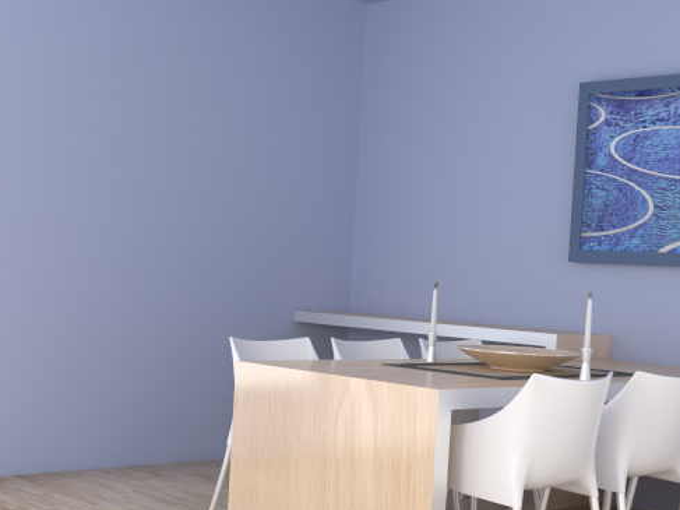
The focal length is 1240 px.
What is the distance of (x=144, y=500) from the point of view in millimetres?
5485

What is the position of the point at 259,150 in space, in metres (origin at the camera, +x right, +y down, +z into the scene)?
(-0.46, -0.59, 6.98)

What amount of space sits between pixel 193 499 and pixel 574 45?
301cm

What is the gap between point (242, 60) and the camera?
6.88 metres

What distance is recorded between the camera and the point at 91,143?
6190mm

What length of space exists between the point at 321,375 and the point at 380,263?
10.1ft

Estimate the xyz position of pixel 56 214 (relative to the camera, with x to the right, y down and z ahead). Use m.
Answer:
(-1.40, -0.20, 6.06)

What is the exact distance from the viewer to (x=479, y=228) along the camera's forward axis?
22.5 feet

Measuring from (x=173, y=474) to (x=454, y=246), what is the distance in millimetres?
2026

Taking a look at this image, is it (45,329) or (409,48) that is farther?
(409,48)

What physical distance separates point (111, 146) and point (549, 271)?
7.72 ft

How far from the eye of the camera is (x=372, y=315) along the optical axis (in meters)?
7.22

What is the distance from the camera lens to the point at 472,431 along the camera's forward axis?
406 centimetres

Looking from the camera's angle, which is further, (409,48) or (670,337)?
(409,48)

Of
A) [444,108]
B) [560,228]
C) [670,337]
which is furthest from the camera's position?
[444,108]

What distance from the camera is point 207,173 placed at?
672 centimetres

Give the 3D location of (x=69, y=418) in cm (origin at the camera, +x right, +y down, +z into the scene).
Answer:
(-136, 82, 613)

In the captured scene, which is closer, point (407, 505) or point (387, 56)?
point (407, 505)

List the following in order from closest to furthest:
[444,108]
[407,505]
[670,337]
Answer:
1. [407,505]
2. [670,337]
3. [444,108]

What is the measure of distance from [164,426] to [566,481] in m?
2.97

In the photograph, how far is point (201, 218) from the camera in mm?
6705

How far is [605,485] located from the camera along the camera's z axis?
4.39 meters

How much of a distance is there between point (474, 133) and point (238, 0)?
1488mm
